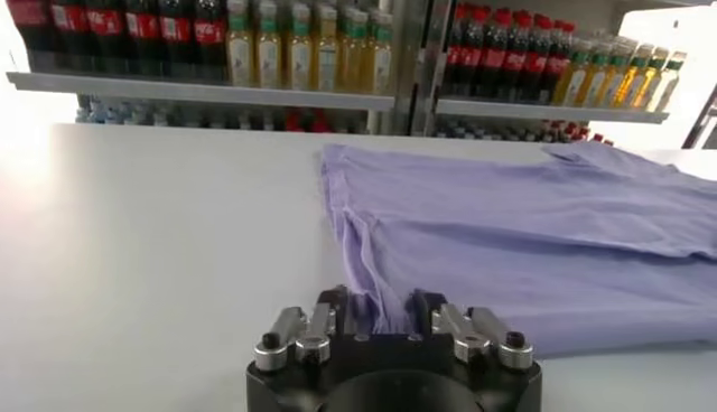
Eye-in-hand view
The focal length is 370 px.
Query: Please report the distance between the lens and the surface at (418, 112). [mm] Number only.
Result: 931
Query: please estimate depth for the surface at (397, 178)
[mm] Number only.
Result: 389
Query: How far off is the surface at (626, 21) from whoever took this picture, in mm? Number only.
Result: 1402
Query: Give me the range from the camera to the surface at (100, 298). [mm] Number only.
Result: 216
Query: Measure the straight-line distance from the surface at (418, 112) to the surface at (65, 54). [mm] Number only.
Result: 822
